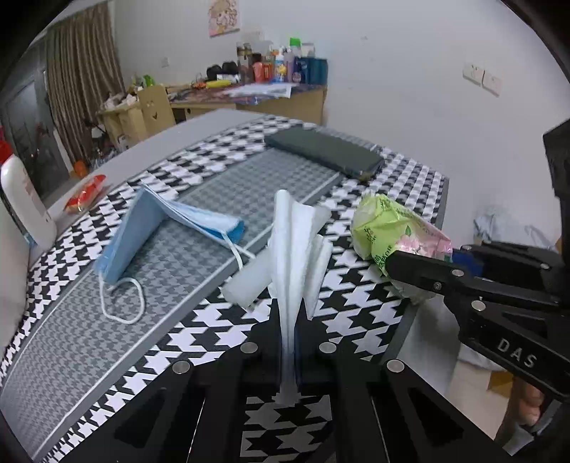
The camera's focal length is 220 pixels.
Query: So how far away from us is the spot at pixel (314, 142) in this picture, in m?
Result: 0.276
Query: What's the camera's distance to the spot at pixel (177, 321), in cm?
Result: 12.9
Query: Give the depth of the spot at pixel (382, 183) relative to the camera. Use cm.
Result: 23.8
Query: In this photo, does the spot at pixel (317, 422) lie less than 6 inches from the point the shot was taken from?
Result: yes
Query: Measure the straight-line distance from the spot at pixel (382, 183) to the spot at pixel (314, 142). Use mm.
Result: 108
